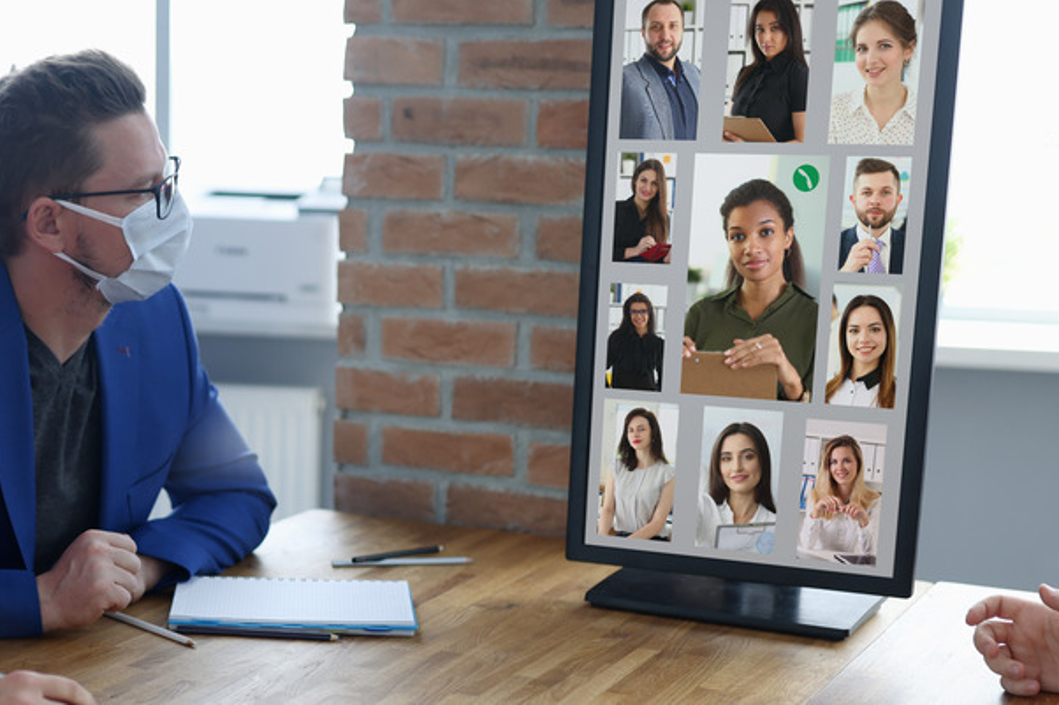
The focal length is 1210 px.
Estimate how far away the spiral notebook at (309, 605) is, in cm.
126.5
